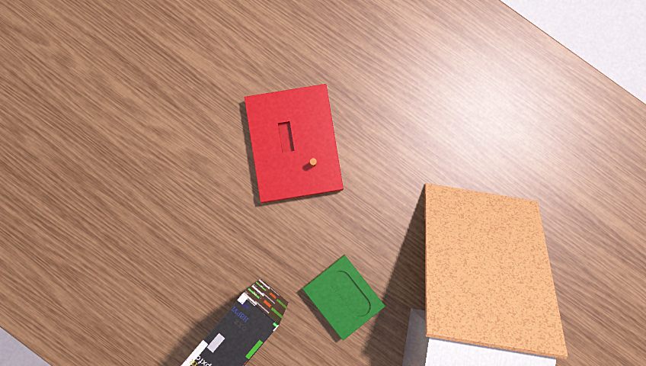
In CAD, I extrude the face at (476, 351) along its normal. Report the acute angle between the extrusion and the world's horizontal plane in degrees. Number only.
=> 90
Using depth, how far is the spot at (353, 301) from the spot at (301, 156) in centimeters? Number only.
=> 15
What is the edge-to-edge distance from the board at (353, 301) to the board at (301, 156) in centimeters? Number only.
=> 6
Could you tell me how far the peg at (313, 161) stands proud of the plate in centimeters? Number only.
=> 2
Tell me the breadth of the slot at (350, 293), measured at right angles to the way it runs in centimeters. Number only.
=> 2
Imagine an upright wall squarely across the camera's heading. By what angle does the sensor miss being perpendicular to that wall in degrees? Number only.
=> 4
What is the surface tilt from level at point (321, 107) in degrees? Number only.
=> 0
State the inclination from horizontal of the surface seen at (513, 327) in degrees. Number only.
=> 45
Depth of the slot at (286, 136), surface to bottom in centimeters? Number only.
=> 1
